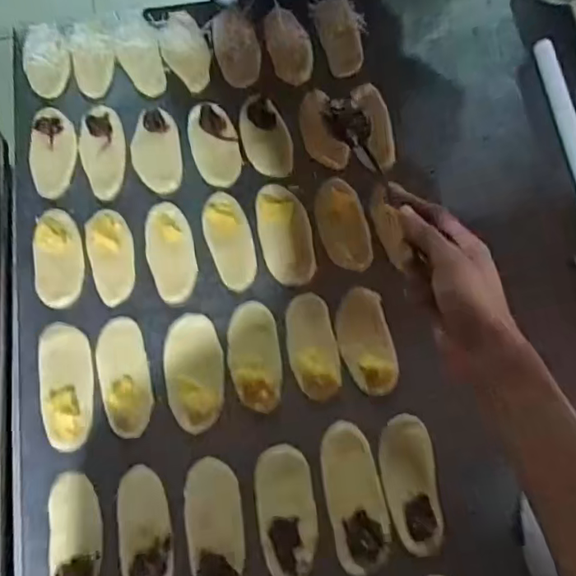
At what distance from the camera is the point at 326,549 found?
0.52 meters

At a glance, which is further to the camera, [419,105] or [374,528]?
[419,105]

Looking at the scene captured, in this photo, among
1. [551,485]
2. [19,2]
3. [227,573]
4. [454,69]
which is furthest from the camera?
[19,2]

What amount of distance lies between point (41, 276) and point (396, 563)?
457mm

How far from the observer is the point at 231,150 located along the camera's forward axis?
2.042 feet

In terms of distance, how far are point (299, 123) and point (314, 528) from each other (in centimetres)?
43.7

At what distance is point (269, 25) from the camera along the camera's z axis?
2.166 feet

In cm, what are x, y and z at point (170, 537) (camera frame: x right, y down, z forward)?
(-11.0, 23.4, 51.3)

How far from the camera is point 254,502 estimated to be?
52.8cm

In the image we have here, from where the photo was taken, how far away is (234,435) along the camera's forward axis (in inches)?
21.40

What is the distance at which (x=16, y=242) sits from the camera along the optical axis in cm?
62.6

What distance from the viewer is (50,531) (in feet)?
1.69

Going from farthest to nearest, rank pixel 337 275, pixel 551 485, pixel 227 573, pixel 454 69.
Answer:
pixel 454 69 → pixel 337 275 → pixel 227 573 → pixel 551 485

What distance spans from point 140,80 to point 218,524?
0.50 meters

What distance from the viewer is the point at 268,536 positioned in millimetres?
518

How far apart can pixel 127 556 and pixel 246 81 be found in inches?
20.56

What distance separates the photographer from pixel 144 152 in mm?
624

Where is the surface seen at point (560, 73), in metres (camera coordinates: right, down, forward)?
(0.318, -0.250, 0.624)

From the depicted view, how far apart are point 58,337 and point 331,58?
44.8cm

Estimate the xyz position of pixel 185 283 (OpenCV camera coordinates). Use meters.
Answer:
(-0.110, -0.005, 0.583)

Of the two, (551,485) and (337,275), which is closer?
(551,485)

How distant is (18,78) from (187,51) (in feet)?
0.69

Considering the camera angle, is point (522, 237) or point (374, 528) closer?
point (374, 528)
